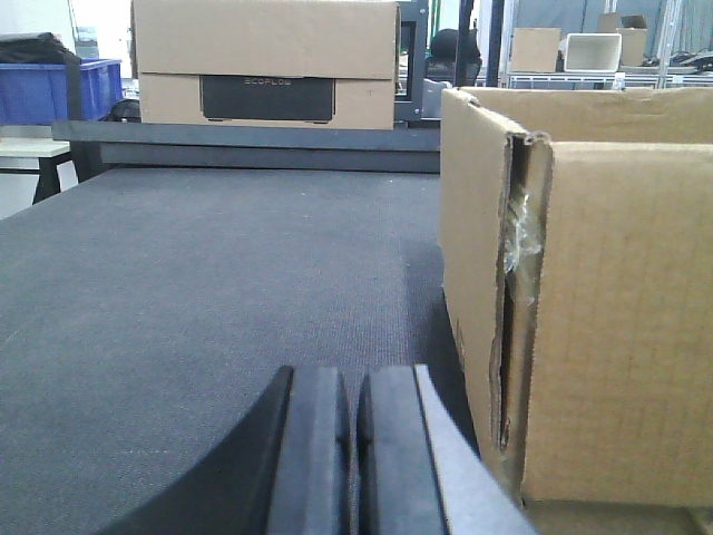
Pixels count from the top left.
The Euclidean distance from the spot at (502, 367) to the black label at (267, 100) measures ninety centimetres.
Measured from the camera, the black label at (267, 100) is one hundred five centimetres away.
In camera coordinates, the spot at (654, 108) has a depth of forty-nine centimetres.
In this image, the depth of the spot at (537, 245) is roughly twenty-one centimetres.
